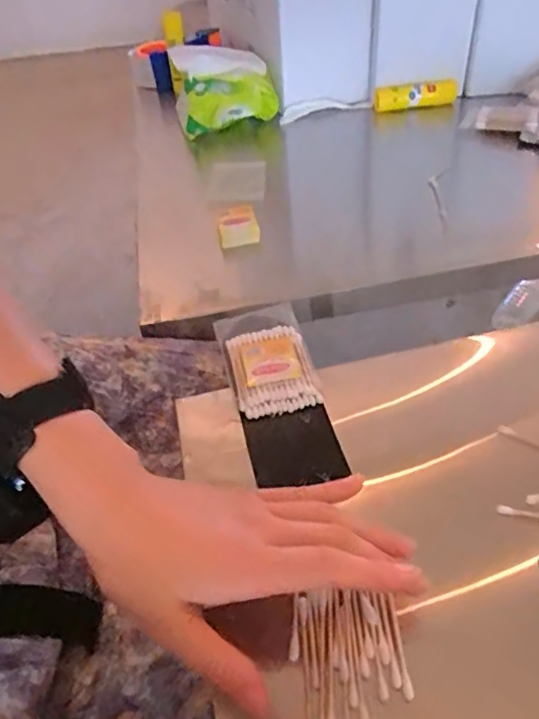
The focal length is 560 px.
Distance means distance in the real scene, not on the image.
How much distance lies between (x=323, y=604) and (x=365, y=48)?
0.76 meters

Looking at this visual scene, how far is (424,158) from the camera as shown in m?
0.83

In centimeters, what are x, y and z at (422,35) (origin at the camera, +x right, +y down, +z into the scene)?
(24.8, -52.5, 90.9)

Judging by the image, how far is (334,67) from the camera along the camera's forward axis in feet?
2.77

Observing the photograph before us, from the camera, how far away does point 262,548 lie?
0.870ft

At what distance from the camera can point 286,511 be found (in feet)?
0.95

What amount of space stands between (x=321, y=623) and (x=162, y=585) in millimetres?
91

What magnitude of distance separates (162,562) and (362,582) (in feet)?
0.31

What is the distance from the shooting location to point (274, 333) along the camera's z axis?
0.44 meters

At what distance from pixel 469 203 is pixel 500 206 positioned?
0.05 metres

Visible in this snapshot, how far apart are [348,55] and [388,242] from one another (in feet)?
0.97

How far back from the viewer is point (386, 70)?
3.303ft

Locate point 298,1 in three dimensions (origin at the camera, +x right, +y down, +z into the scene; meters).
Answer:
(0.044, -0.534, 0.838)

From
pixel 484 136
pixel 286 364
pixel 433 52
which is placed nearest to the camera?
pixel 286 364

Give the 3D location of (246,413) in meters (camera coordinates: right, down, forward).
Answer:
(-0.016, 0.039, 0.399)

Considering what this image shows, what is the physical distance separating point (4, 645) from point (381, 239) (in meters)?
0.82

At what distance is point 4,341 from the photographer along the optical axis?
310mm

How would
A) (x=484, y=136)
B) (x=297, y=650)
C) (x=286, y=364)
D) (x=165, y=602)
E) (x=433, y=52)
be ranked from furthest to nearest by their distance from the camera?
(x=433, y=52), (x=484, y=136), (x=286, y=364), (x=297, y=650), (x=165, y=602)

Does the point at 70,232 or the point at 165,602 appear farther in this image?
the point at 70,232

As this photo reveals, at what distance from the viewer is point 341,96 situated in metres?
0.85

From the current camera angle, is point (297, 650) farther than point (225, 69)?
No

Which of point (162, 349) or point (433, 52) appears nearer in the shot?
point (162, 349)

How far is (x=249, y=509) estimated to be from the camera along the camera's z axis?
0.951 feet
